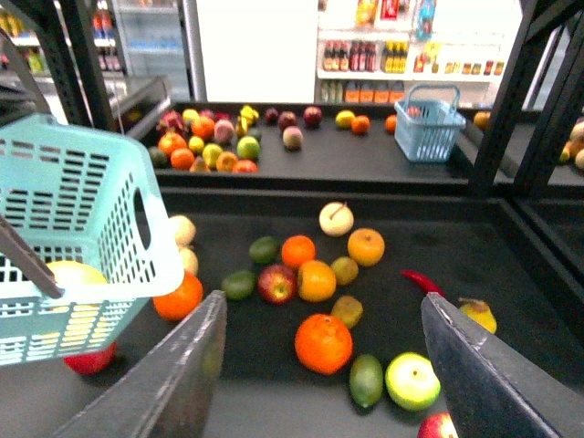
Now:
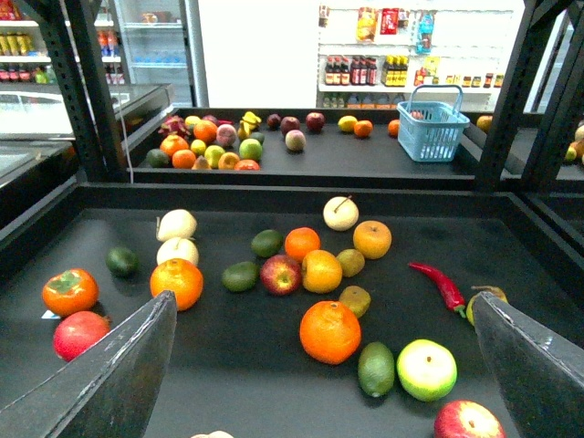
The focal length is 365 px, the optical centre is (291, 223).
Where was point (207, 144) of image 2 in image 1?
[205, 142]
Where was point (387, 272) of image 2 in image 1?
[379, 280]
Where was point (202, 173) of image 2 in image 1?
[200, 176]
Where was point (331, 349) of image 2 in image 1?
[324, 361]
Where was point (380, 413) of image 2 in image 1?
[369, 422]
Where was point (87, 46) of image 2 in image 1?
[84, 53]
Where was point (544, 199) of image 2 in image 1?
[533, 206]
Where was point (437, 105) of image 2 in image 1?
[434, 104]
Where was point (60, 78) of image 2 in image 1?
[59, 85]
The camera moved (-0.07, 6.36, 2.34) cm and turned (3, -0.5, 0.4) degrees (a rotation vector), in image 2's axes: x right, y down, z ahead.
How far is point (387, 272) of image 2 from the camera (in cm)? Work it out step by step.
Same point in image 1: (379, 280)
Lens distortion: small
With the camera's turn undone = (379, 280) rotated by (-3, 0.5, -0.4) degrees = (384, 299)
Parallax in y = 299 - 272 = 27 px
Pixels from centre = 299 - 223 = 76 px
Depth = (focal length * move down - pixels from centre * move ahead) / parallax = (365 * 6.36 - 76 * 2.34) / 27 = (2321.4 - 177.84) / 27 = 2143.56 / 27 = 79.4 cm
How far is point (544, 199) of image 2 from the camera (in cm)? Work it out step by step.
Same point in image 1: (533, 206)
Lens distortion: small
With the camera's turn undone = (533, 206) rotated by (-3, 0.5, -0.4) degrees = (537, 223)
Parallax in y = 223 - 199 = 24 px
Pixels from centre = 223 - 223 = 0 px
Depth = (focal length * move down - pixels from centre * move ahead) / parallax = (365 * 6.36 - 0 * 2.34) / 24 = (2321.4 - 0) / 24 = 2321.4 / 24 = 96.7 cm
